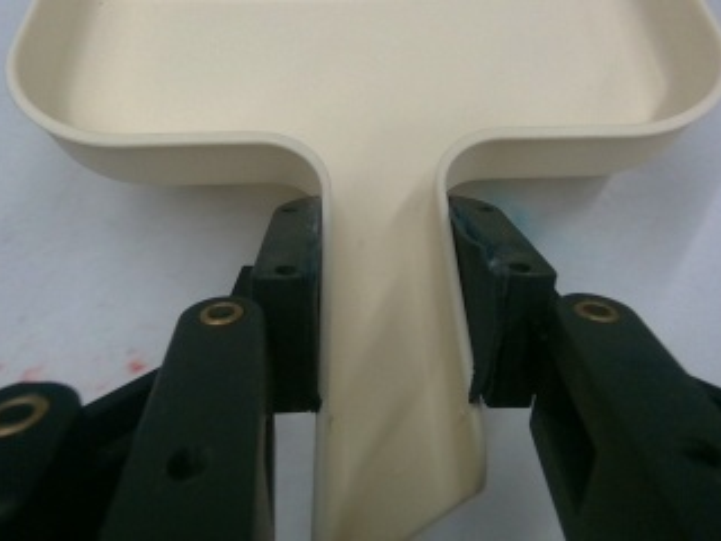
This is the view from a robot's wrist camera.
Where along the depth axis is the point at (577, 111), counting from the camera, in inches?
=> 5.0 inches or so.
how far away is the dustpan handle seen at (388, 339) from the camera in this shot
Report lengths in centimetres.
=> About 10.6 centimetres from the camera.
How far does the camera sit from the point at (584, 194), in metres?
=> I'd say 0.146 metres.
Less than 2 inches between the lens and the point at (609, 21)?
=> No
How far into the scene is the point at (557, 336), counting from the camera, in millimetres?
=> The camera is 71 millimetres from the point at (557, 336).
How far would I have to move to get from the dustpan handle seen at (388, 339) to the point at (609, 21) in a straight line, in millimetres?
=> Around 117 millimetres, point to point.
